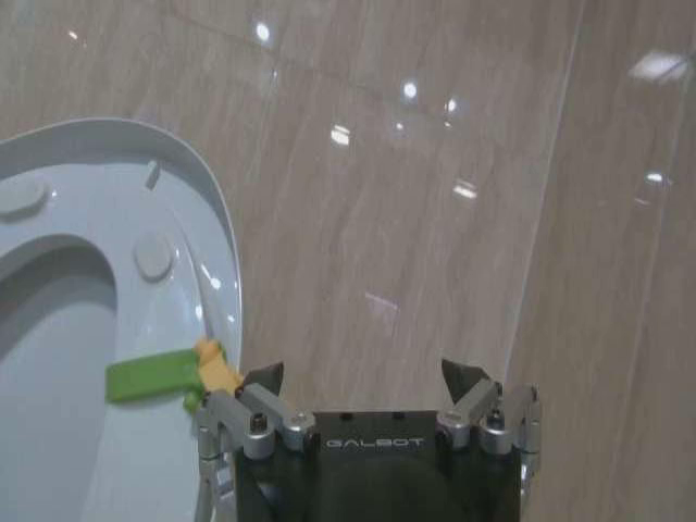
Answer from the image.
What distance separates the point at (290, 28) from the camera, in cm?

~80.7 cm

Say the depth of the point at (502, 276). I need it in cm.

~73.0 cm

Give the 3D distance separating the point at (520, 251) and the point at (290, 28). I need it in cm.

~62.7 cm

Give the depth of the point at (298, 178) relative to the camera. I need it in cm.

~76.7 cm

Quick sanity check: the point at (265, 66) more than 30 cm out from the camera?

Yes

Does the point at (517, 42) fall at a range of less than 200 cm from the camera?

Yes

